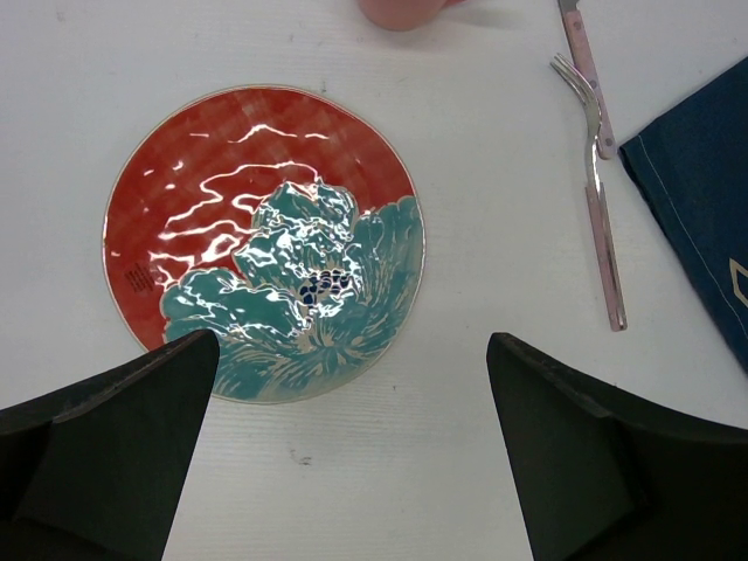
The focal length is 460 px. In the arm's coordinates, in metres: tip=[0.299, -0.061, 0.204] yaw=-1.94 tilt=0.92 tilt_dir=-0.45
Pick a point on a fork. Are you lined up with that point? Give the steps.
Fork: at (597, 199)
Spot straight below the gripper: (334, 319)
Gap right in the picture: about 0.202 m
Gap up in the picture: about 0.094 m
Picture right, in the arm's axes = (cos(yaw), sin(yaw)) = (cos(-1.94), sin(-1.94)) = (-0.361, -0.933)
Picture up, in the arm's axes = (-sin(yaw), cos(yaw)) = (0.933, -0.361)
Move = gap right * picture right + gap up * picture up = 0.202 * (-0.361, -0.933) + 0.094 * (0.933, -0.361) = (0.015, -0.222) m
Target = tip + move = (0.299, -0.061) + (0.015, -0.222) = (0.314, -0.283) m
Length of the move = sqrt(0.015^2 + (-0.222)^2) = 0.223 m
Lined up (within 0.02 m)? 0.223 >= 0.02, so no
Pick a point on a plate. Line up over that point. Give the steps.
Plate: at (264, 240)
Spot straight below the gripper: (334, 319)
Gap right in the picture: about -0.050 m
Gap up in the picture: about 0.056 m
Picture right, in the arm's axes = (cos(yaw), sin(yaw)) = (cos(-1.94), sin(-1.94)) = (-0.361, -0.933)
Picture up, in the arm's axes = (-sin(yaw), cos(yaw)) = (0.933, -0.361)
Move = gap right * picture right + gap up * picture up = -0.050 * (-0.361, -0.933) + 0.056 * (0.933, -0.361) = (0.070, 0.026) m
Target = tip + move = (0.299, -0.061) + (0.070, 0.026) = (0.369, -0.035) m
Length of the move = sqrt(0.070^2 + 0.026^2) = 0.075 m
Lined up before moving (within 0.02 m)? 0.075 >= 0.02, so no
